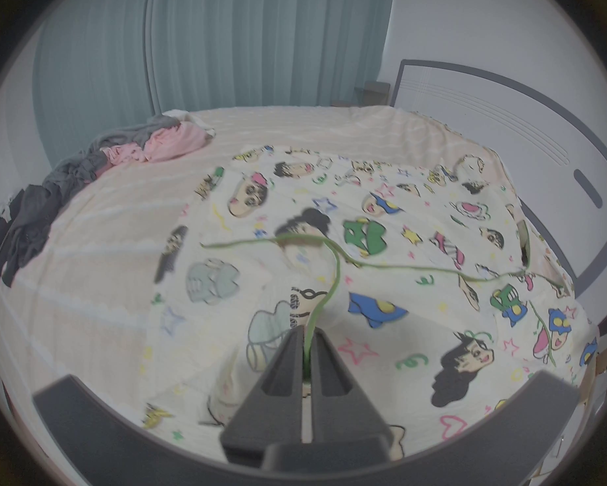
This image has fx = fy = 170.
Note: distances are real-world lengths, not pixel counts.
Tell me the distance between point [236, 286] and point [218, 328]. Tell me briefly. Around 32 millimetres.
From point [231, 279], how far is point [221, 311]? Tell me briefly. approx 24 millimetres
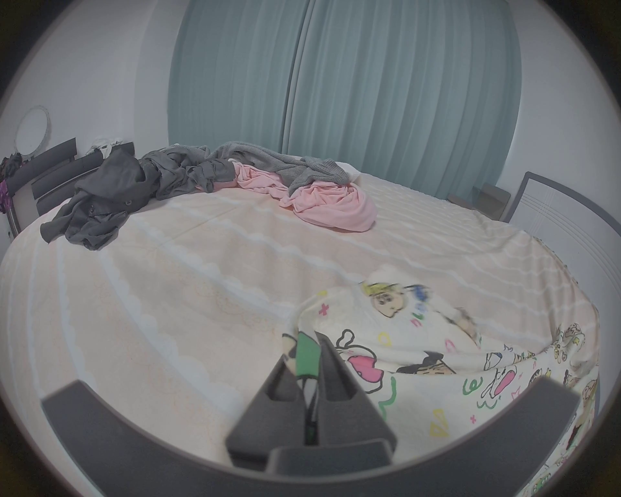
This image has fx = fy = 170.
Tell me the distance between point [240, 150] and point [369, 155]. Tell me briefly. Around 1040 millimetres.
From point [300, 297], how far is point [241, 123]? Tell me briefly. approx 1583 millimetres
